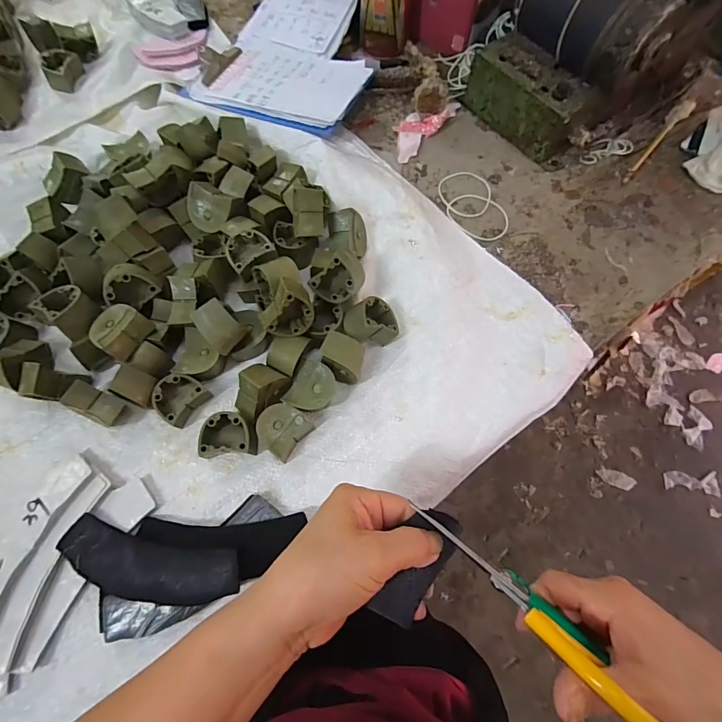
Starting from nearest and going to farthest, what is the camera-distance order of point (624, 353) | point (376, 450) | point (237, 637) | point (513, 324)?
point (237, 637) < point (376, 450) < point (513, 324) < point (624, 353)

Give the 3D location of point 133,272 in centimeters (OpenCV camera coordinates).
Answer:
(-21.9, -8.5, 37.4)

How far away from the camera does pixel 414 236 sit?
447 millimetres

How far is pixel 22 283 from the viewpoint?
381 millimetres

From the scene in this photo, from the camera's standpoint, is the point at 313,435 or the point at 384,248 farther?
the point at 384,248

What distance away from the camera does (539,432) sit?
108.1 cm

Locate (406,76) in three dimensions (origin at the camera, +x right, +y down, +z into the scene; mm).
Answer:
(62, -386, 529)

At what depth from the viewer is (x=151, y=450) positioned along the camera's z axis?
37.3 centimetres

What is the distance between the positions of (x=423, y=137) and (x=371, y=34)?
188 mm

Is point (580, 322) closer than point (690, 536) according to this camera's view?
Yes

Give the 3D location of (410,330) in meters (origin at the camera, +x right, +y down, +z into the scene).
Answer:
(0.052, -0.033, 0.413)

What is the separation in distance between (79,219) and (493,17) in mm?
598

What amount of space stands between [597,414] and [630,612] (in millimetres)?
991

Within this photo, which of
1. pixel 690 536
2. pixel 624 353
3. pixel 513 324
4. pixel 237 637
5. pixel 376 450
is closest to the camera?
pixel 237 637

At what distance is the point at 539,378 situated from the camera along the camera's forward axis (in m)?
0.397

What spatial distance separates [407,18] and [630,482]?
44.27 inches

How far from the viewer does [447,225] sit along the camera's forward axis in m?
0.460

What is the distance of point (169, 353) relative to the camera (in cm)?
39.1

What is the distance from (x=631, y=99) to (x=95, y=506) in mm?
784

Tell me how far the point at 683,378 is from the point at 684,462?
252mm

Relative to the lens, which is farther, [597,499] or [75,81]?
[597,499]

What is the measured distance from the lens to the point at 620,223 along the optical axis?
0.472 meters

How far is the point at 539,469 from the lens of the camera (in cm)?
103.8
